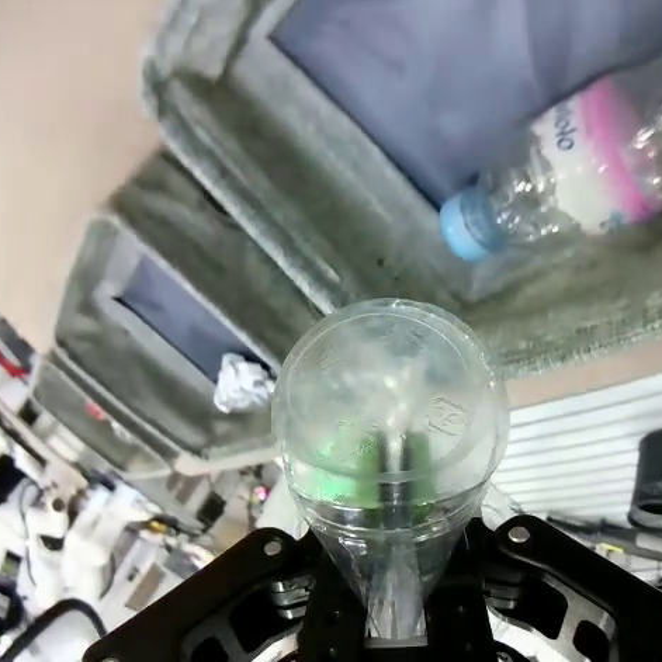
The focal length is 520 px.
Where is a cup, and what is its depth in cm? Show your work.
Location: (391, 411)
Edges: (303, 516), (504, 401)
Size in the image = √((504 − 303)² + (516 − 401)²) = 232 px
True size ≈ 4.5 cm
Distance from the camera = focal length × true size ÷ size in the image = 520 × 4.5 ÷ 232 = 10.1 cm
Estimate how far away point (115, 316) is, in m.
0.50
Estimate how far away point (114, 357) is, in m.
0.50
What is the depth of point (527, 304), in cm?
25.0
